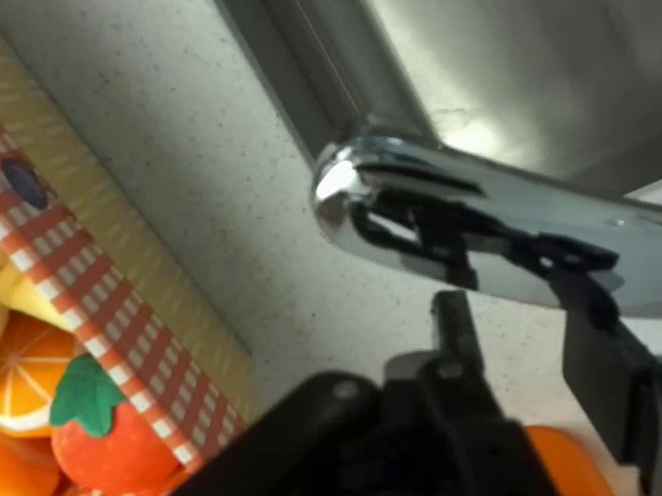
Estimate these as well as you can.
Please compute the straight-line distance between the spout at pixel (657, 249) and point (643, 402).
0.036 m

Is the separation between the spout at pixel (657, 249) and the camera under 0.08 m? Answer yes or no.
No

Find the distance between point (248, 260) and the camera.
0.308 m

